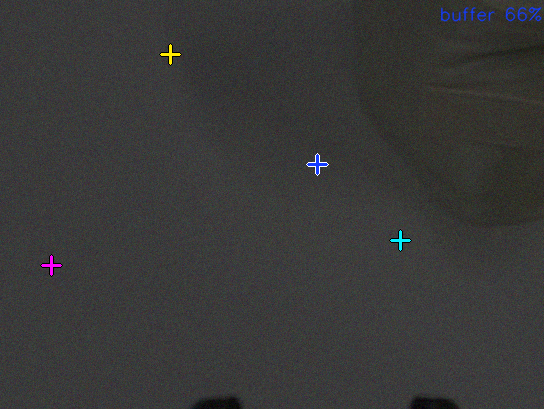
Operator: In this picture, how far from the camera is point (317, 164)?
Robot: Approx. 0.504 m.
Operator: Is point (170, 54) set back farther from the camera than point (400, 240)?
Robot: Yes.
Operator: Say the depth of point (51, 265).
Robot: Approx. 0.468 m.
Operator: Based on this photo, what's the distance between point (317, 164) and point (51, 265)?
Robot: Approx. 0.146 m.
